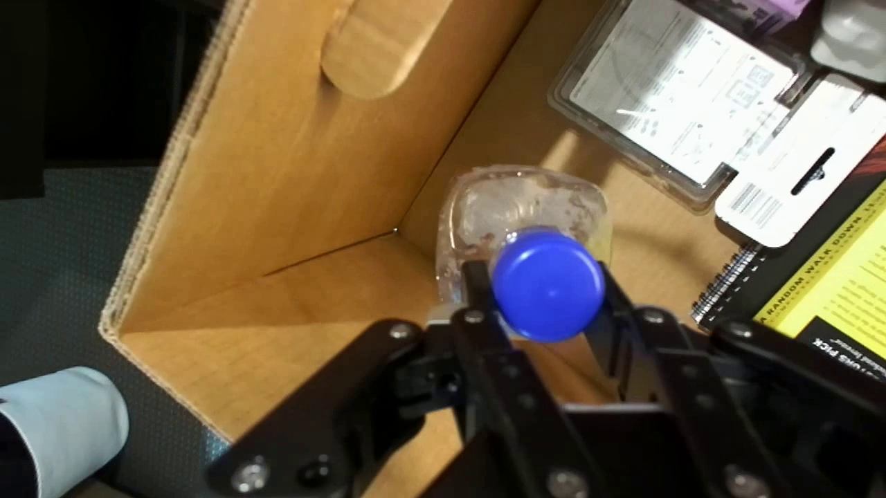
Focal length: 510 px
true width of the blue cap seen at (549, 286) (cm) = 3
